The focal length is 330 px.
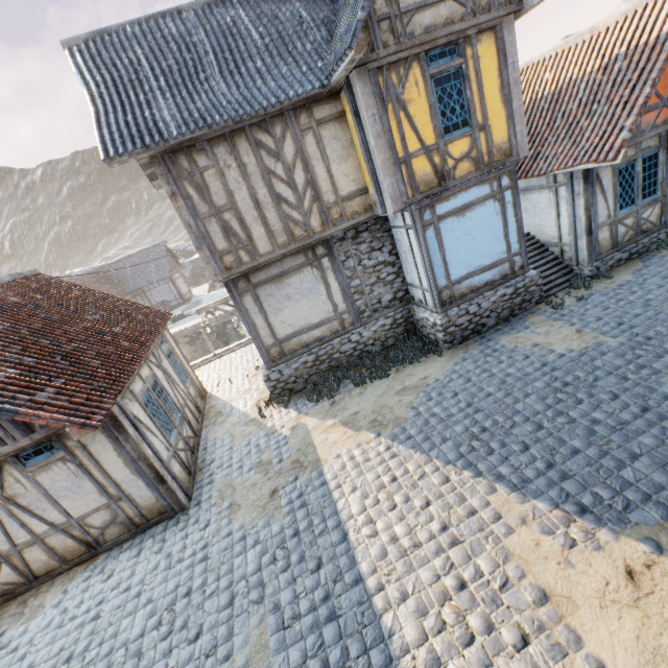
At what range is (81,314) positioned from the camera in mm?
9258

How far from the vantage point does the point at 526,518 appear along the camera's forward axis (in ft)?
15.8

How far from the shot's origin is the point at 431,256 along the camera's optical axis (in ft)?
28.4

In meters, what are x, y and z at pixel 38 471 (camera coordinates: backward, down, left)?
(-6.32, 2.60, 5.60)

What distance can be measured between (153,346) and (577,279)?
1269 centimetres

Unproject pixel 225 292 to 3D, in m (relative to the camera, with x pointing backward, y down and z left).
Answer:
(-30.64, -3.78, 9.91)

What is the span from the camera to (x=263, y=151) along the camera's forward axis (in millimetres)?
7734

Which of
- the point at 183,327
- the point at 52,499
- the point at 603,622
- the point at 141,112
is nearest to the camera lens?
the point at 603,622

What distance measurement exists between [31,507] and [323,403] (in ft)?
20.9

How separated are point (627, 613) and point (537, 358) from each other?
5.05 metres

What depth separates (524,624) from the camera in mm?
3826

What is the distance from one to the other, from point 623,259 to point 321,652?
1235 centimetres

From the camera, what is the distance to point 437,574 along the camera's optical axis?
4578mm

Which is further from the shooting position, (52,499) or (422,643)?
(52,499)

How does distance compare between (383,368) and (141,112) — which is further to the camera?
(383,368)

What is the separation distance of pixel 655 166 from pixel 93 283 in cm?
3752

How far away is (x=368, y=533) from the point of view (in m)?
5.44

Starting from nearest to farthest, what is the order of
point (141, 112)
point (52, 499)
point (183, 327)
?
point (52, 499)
point (141, 112)
point (183, 327)

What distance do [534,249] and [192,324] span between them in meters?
21.4

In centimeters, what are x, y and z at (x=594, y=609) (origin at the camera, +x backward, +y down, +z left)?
(-374, 308, -291)

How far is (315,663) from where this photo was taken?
4.19 meters

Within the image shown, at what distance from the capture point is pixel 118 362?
25.0 feet
